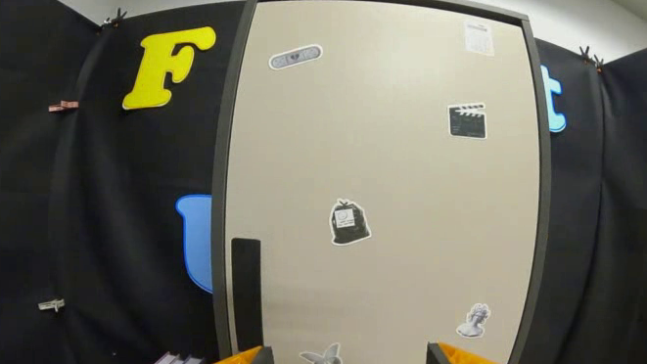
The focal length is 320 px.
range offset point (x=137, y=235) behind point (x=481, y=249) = 48.4cm.
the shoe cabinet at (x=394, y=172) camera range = 31.8cm.
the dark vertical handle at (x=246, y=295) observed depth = 32.0cm.
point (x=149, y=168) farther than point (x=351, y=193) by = 49.5cm.
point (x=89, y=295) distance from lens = 73.0cm.
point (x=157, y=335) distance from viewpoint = 75.4cm.
